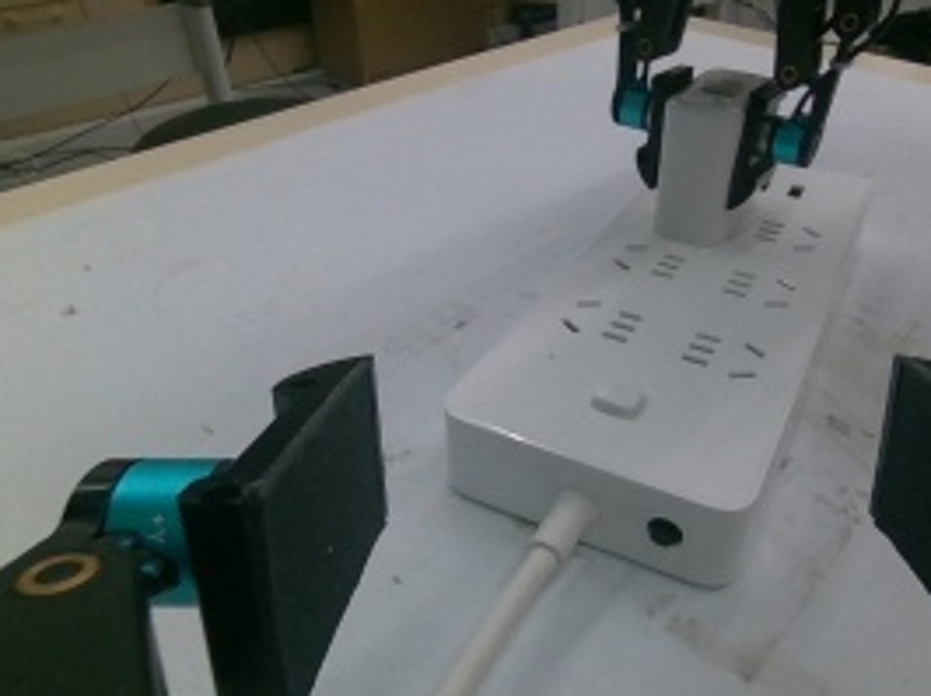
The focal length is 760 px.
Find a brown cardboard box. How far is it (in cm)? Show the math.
Location: (397, 29)
Opposite edges: (316, 31), (484, 31)
Apparent size = 484 - 316 = 168 px
Physical size ≈ 60.3 cm
Depth = focal length * physical size / apparent size = 760 * 60.3 / 168 = 272.8 cm
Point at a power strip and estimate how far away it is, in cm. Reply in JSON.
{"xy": [628, 403], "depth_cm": 20.2}
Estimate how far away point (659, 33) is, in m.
0.262
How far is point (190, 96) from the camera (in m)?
2.281
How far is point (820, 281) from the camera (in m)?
0.260
